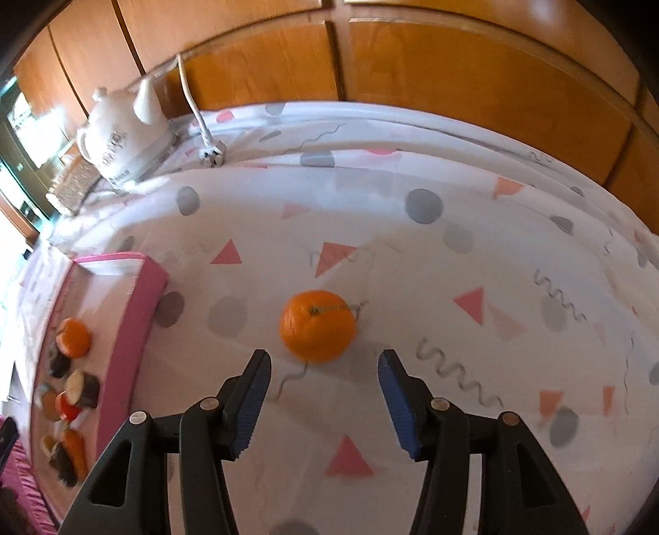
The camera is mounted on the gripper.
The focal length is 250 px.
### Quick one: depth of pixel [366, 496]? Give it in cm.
10.4

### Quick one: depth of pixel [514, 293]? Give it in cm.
14.9

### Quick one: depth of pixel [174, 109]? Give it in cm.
33.1

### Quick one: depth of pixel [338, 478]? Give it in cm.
11.2

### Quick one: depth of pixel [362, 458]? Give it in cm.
11.7

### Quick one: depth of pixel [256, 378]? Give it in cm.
9.4

